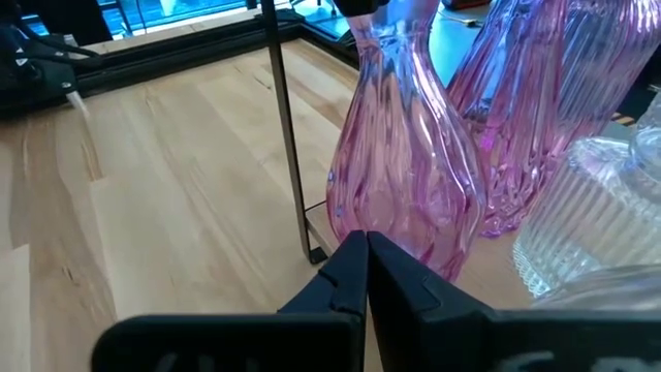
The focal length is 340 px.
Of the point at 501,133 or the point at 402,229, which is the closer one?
the point at 402,229

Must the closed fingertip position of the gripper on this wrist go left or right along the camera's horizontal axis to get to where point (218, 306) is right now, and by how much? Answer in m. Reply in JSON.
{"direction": "left", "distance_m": 0.083}

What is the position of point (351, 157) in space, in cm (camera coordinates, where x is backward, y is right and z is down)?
(-11.5, 0.5, -1.0)

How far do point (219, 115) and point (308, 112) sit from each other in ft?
0.318

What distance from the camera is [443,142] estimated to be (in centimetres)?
11.1

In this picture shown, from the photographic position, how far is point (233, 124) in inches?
13.79

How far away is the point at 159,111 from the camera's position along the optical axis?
0.374m

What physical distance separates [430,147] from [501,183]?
71mm

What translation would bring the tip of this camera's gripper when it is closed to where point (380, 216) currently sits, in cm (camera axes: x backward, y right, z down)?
(-0.6, 0.5, -0.8)

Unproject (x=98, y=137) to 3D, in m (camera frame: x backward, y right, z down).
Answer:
(-0.338, -0.242, -0.049)

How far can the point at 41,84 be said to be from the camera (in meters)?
0.376

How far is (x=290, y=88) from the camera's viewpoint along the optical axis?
405 millimetres

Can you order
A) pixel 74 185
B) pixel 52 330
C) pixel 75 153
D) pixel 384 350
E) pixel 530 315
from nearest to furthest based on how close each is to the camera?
1. pixel 530 315
2. pixel 384 350
3. pixel 52 330
4. pixel 74 185
5. pixel 75 153

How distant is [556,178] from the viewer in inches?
5.47

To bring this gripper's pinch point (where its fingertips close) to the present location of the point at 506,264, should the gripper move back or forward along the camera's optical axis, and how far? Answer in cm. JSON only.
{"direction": "forward", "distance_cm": 6.2}

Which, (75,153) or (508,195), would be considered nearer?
(508,195)

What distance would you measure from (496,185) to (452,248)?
5.9 cm

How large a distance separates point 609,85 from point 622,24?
0.027m

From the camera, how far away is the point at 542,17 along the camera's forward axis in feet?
0.432

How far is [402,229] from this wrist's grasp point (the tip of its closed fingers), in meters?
0.014

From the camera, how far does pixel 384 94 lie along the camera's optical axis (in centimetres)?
10.8

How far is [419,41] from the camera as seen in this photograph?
0.105 metres

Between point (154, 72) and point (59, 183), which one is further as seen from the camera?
point (154, 72)

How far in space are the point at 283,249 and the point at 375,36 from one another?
16.7cm

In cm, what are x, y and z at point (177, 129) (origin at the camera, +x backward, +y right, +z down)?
(-34.6, -16.5, -5.9)

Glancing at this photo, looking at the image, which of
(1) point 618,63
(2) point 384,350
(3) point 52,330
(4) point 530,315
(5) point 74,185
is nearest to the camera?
(4) point 530,315

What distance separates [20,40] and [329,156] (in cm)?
37.8
